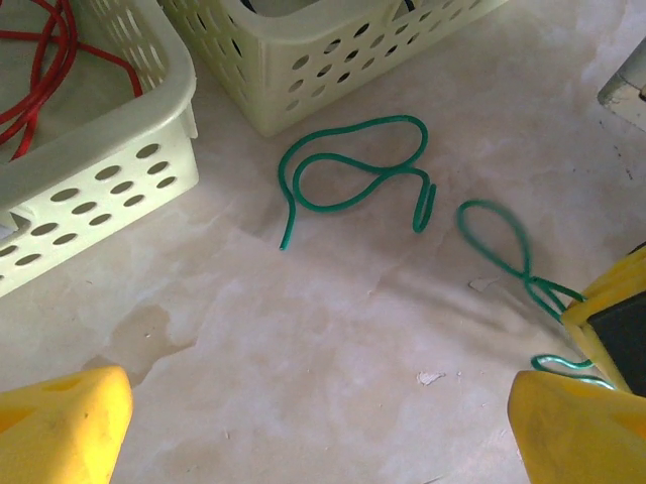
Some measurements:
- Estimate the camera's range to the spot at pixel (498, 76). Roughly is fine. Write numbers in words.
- Twenty-two centimetres
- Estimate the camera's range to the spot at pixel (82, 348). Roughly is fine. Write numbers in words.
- Sixteen centimetres
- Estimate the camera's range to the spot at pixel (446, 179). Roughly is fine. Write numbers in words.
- Twenty centimetres
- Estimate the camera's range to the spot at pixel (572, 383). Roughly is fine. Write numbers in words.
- Eight centimetres
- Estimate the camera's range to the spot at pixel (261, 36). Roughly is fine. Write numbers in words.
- Eleven centimetres
